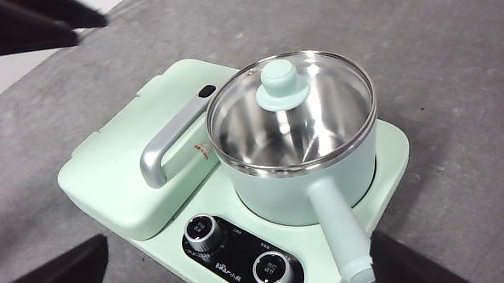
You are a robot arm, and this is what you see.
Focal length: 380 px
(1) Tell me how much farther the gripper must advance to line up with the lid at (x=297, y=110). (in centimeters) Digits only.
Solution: 23.1
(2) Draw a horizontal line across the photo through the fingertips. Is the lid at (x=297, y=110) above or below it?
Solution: above
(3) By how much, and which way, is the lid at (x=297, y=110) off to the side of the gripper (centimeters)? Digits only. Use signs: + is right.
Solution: 5.2
